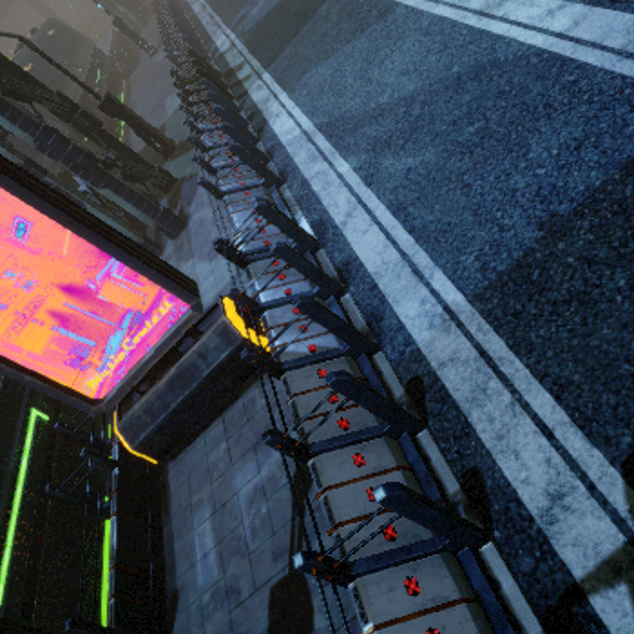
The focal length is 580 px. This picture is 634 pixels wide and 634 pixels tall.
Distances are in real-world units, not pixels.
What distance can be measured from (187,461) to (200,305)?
2.42m

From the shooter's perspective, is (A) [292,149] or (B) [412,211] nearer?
(B) [412,211]

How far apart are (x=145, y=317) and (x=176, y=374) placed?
4.11 meters

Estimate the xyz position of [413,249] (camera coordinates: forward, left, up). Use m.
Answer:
(7.27, -1.17, 0.87)

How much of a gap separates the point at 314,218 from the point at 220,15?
16.7 meters

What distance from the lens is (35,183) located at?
624 centimetres

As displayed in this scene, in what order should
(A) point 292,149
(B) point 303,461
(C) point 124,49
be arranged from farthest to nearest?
(C) point 124,49 → (A) point 292,149 → (B) point 303,461

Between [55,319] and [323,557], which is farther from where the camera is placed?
[55,319]

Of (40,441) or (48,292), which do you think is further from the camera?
(48,292)

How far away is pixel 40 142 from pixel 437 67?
7.71 meters

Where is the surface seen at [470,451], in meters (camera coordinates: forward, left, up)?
(5.48, -1.34, -1.17)

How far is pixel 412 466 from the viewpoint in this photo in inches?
221

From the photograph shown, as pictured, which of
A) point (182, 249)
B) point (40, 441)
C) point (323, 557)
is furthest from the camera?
point (182, 249)

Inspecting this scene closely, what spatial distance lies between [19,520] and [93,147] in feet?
50.3

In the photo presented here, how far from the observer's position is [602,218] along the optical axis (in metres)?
5.66

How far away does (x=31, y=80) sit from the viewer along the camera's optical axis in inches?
491

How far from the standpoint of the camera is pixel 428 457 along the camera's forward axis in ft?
18.7

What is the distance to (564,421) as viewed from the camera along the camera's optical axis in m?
5.03

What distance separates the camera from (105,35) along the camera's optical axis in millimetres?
67533

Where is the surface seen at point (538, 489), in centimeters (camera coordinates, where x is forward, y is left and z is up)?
(492, -172, -133)

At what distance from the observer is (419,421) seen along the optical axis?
5864 mm

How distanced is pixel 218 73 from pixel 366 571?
51.5 ft

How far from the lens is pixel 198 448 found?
8.40 metres
